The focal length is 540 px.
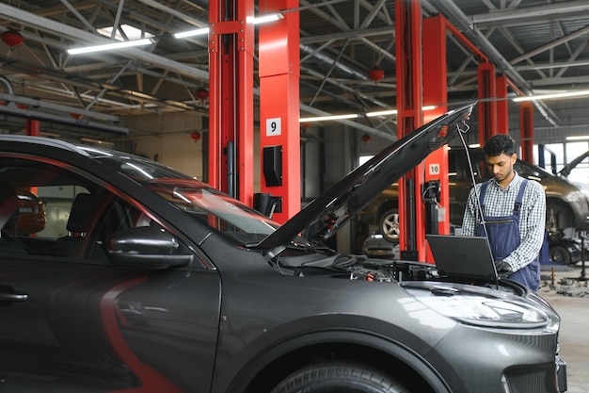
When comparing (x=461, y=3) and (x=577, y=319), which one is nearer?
(x=577, y=319)

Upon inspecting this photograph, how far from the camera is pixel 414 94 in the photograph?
7.45 meters

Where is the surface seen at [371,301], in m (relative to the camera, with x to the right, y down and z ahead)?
(0.23, 0.31, 1.60)

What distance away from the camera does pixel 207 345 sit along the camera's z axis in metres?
1.63

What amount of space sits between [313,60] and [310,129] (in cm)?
739

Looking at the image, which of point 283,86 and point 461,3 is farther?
point 461,3

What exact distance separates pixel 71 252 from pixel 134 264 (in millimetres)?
365

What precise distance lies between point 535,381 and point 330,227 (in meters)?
1.25

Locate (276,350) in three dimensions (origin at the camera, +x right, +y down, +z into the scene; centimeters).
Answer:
(-5, 46, 160)

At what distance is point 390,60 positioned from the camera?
14.1m

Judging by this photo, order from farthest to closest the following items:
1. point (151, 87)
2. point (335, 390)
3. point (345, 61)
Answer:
point (151, 87) > point (345, 61) > point (335, 390)

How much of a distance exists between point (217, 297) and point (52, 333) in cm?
56

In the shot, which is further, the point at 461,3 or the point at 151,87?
the point at 151,87

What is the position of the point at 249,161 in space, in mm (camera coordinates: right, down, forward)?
(-403, -314, 4852)

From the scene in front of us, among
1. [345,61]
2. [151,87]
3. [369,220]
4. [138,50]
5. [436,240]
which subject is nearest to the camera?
[436,240]

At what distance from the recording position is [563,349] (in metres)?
4.46

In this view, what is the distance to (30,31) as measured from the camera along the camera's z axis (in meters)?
12.0

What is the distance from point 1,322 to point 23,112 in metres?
9.57

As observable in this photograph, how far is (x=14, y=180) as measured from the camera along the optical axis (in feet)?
6.76

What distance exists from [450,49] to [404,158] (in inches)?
478

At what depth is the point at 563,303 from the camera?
6.93 meters

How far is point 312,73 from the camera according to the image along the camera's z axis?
12188 millimetres

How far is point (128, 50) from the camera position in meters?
8.41
